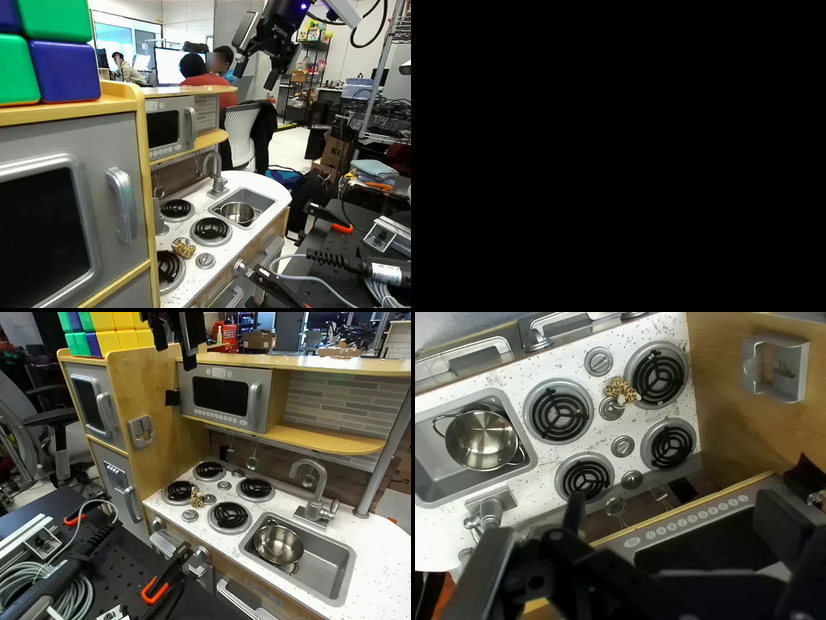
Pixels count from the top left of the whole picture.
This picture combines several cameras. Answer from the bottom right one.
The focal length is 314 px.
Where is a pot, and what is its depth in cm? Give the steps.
Location: (481, 440)
Opposite edges: (446, 447), (515, 433)
Apparent size = sqrt((515 - 446)^2 + (447 - 433)^2) = 70 px
Actual size ≈ 12.7 cm
Depth = focal length * actual size / apparent size = 314 * 12.7 / 70 = 57.0 cm
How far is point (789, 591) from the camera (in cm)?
8.3
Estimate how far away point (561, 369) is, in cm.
56.5
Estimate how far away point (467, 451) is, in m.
0.60
